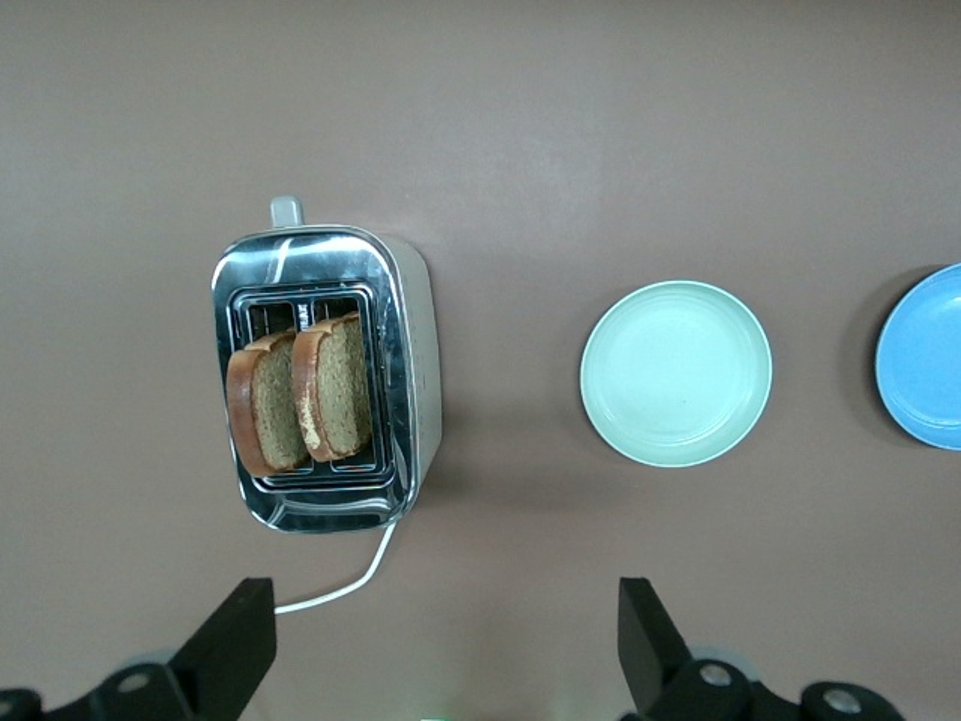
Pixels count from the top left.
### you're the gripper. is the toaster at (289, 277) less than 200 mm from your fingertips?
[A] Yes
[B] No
[B] No

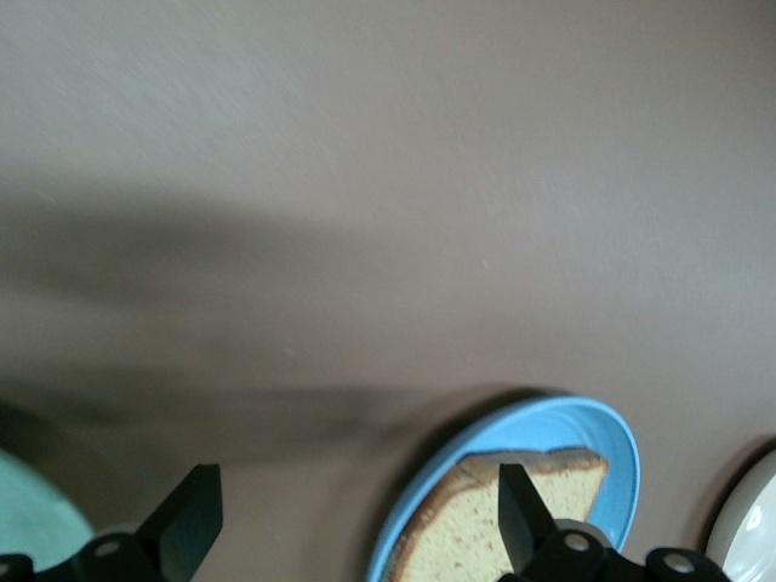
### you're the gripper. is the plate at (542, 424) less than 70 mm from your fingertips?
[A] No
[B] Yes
[A] No

